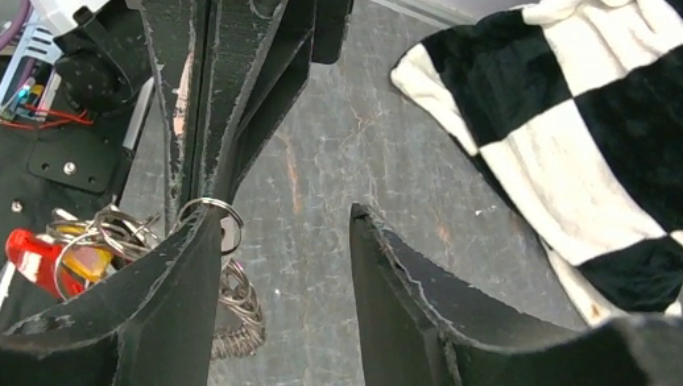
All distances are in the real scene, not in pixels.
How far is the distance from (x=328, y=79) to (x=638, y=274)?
0.388 metres

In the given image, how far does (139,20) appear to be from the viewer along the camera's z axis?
15.82 inches

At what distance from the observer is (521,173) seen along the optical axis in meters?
0.646

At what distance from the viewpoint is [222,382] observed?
494 millimetres

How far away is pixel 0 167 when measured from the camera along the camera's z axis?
0.458 meters

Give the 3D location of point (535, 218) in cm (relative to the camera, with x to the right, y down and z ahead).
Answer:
(21.2, 2.6, 65.3)

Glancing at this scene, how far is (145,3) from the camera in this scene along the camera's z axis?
136mm

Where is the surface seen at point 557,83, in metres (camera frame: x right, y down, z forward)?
(0.219, -0.113, 0.597)

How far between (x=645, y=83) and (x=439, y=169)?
21.6 centimetres

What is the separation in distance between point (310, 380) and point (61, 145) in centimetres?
30.5

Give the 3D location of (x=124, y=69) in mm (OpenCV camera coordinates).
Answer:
(-158, -90, 396)

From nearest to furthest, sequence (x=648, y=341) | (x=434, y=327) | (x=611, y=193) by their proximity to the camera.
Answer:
1. (x=648, y=341)
2. (x=434, y=327)
3. (x=611, y=193)

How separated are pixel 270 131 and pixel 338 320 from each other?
0.391 metres

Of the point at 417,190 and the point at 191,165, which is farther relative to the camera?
the point at 417,190

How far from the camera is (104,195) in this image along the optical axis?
1.605ft

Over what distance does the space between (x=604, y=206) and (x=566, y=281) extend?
0.117 metres

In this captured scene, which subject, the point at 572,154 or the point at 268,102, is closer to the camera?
the point at 268,102

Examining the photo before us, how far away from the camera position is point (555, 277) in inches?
26.75

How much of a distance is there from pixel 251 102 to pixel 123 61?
276 millimetres

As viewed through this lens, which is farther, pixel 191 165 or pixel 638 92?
pixel 638 92

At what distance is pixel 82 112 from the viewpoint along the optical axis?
487 millimetres

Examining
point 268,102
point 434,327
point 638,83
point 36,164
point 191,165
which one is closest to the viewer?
point 434,327

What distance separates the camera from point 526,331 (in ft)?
0.245
